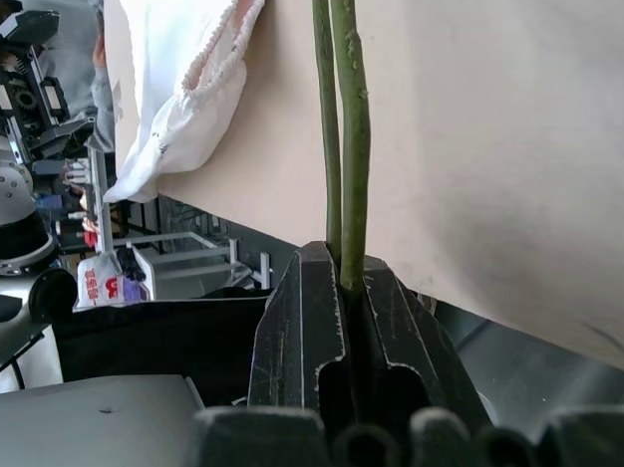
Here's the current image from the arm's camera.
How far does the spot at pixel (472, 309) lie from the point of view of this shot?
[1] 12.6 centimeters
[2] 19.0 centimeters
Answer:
1
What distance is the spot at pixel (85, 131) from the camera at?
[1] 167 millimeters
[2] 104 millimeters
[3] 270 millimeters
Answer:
3
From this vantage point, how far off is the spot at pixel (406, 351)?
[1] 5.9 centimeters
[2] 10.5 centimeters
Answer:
1
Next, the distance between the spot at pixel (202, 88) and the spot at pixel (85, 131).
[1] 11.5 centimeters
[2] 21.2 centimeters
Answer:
1
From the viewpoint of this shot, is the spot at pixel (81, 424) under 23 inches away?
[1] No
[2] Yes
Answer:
2
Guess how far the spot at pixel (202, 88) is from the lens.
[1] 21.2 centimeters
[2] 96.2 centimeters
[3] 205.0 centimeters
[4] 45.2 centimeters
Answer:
1
